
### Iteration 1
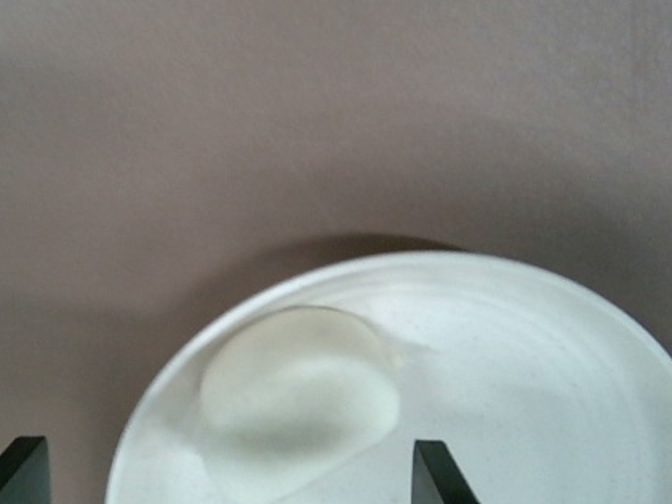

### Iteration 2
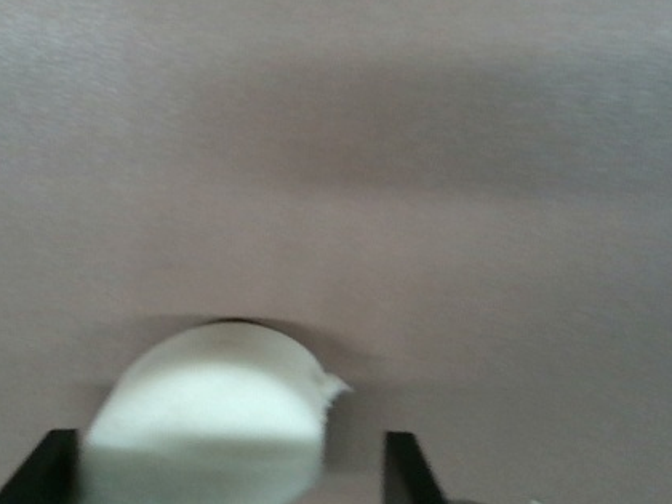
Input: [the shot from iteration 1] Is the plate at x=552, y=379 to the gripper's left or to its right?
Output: right
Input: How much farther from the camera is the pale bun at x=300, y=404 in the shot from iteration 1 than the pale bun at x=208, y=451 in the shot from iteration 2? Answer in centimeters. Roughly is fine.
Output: 7 cm
